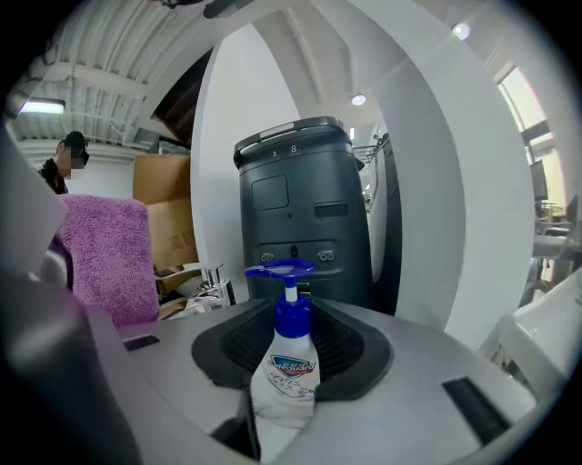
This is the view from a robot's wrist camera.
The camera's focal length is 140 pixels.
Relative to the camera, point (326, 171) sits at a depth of 44.2 cm.
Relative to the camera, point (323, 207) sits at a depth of 45.5 cm.
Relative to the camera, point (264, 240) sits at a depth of 53.8 cm.
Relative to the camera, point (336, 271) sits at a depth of 46.3 cm.
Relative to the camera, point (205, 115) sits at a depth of 53.9 cm.
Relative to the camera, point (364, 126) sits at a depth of 406.4 cm.
